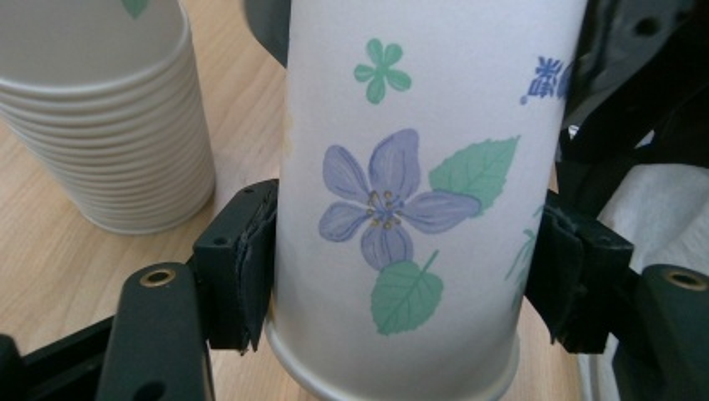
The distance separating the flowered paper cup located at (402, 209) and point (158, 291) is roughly 4.5 centimeters.
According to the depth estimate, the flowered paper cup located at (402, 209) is 6.1 centimeters from the camera.
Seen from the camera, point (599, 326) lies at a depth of 7.2 centimeters.
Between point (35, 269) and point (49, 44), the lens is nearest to point (49, 44).
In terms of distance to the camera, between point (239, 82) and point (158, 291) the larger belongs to point (239, 82).
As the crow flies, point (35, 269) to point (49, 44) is 12.0 centimeters.
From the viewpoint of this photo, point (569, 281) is 7.3 centimeters away.
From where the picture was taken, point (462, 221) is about 6.1 centimeters away.
